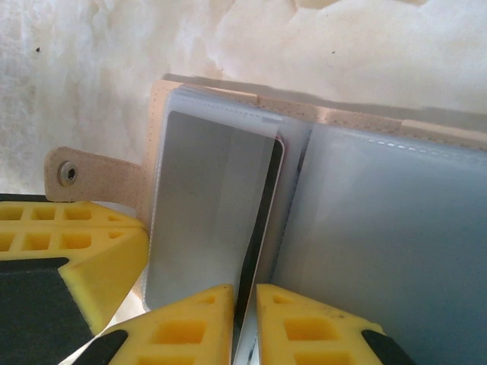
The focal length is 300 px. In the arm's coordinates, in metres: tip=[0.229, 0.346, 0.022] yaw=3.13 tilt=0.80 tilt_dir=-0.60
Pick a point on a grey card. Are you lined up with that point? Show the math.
Grey card: pixel (205, 205)
Where the gripper would land, going straight down: (245, 298)
Error right in the image ≈ -0.016 m
Error up in the image ≈ 0.029 m
Image right, in the arm's axes = (cos(yaw), sin(yaw)) = (cos(3.13), sin(3.13)) = (-1.000, 0.012)
Image up, in the arm's axes = (-sin(yaw), cos(yaw)) = (-0.012, -1.000)
Move = error right × image right + error up × image up = -0.016 × (-1.000, 0.012) + 0.029 × (-0.012, -1.000) = (0.016, -0.029) m
Goal = tip + move = (0.229, 0.346) + (0.016, -0.029) = (0.245, 0.317) m
Length of the move = √(0.016² + (-0.029)²) = 0.033 m
Lined up (within 0.02 m)? 0.033 ≥ 0.02, so no
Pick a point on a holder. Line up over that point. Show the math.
Holder: pixel (156, 114)
Where the gripper would land, going straight down: (245, 298)
Error right in the image ≈ -0.060 m
Error up in the image ≈ 0.066 m
Image right, in the arm's axes = (cos(yaw), sin(yaw)) = (cos(3.13), sin(3.13)) = (-1.000, 0.012)
Image up, in the arm's axes = (-sin(yaw), cos(yaw)) = (-0.012, -1.000)
Move = error right × image right + error up × image up = -0.060 × (-1.000, 0.012) + 0.066 × (-0.012, -1.000) = (0.059, -0.067) m
Goal = tip + move = (0.229, 0.346) + (0.059, -0.067) = (0.288, 0.279) m
Length of the move = √(0.059² + (-0.067)²) = 0.089 m
Lined up before moving (within 0.02 m)? 0.089 ≥ 0.02, so no
